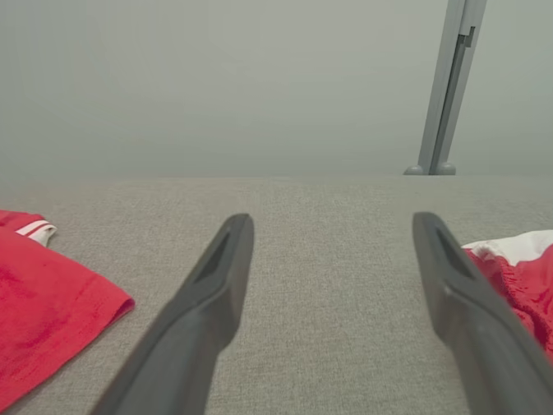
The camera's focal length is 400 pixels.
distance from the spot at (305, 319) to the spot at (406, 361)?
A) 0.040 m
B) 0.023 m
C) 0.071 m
C
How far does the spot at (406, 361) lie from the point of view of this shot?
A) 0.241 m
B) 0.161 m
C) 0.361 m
A
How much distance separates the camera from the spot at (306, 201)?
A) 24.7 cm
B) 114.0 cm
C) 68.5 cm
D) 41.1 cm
D
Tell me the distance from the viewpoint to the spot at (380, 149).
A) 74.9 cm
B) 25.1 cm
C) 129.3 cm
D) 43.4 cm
A
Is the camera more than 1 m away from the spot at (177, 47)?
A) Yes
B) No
B
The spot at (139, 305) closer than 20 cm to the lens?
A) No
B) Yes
A
